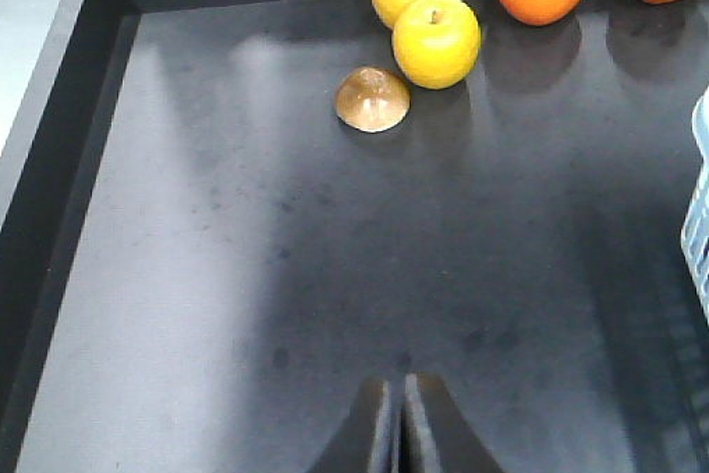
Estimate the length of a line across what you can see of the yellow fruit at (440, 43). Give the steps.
Actual span ≈ 7.7 cm
Edge pixels: (393, 43), (479, 43)
Span in pixels = 479 - 393 = 86 px
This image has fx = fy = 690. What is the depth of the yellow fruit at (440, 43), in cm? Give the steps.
Distance from the camera = focal length * actual span / span in pixels = 690 * 7.7 / 86 = 61.8 cm
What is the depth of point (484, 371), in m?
0.486
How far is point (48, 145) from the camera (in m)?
0.581
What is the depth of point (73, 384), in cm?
50.5
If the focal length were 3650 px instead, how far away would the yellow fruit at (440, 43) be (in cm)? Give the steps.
Distance from the camera = focal length * actual span / span in pixels = 3650 * 7.7 / 86 = 326.8 cm
